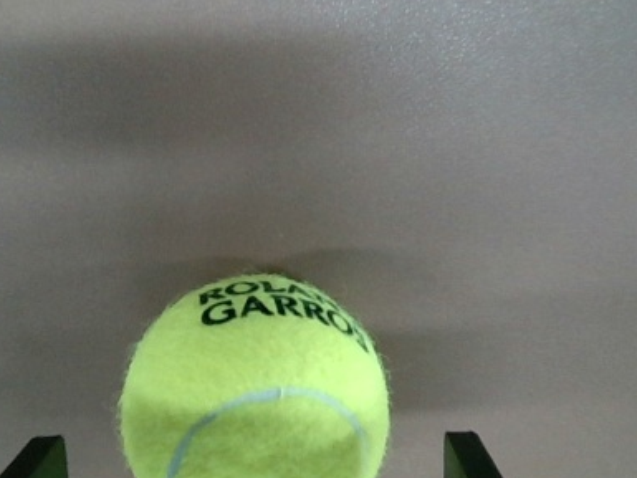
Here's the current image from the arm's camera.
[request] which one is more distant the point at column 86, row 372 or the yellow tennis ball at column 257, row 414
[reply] the point at column 86, row 372
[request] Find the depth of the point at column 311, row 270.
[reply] 19.1 cm
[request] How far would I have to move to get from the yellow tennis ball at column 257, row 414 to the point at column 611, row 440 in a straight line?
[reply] 13.0 cm
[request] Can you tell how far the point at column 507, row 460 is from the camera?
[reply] 21.1 cm
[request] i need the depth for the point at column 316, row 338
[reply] 15.2 cm
